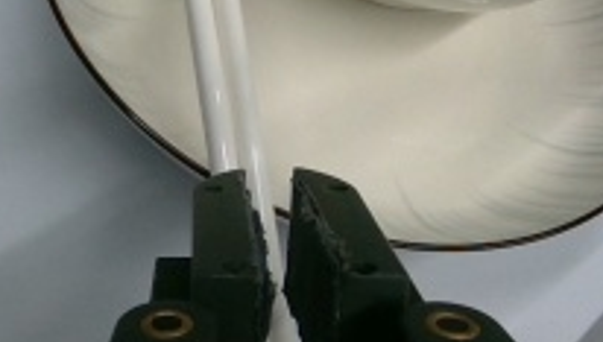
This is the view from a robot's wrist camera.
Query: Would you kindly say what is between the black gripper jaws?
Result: A thin white rod
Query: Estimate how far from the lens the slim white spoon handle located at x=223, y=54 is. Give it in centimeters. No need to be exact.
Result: about 14 cm
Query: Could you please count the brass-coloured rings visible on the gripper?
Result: There are two brass-coloured rings visible on the gripper.
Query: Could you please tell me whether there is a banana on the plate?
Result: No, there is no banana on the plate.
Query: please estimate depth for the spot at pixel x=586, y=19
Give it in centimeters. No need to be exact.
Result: about 21 cm
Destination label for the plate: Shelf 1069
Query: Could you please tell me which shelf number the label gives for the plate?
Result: The label gives shelf 1069 for the plate.
